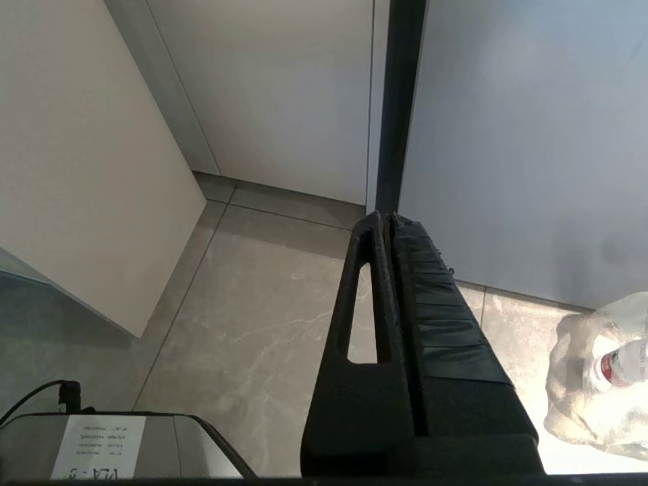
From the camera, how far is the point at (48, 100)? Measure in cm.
51.3
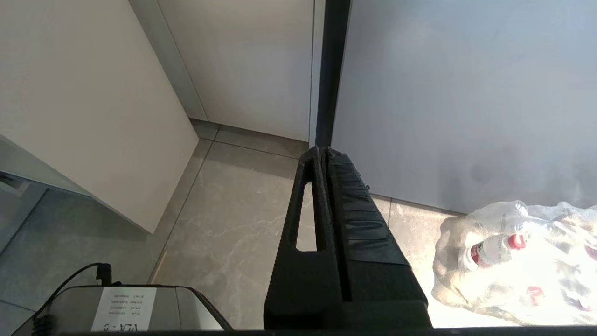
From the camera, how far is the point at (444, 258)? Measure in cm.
83.5
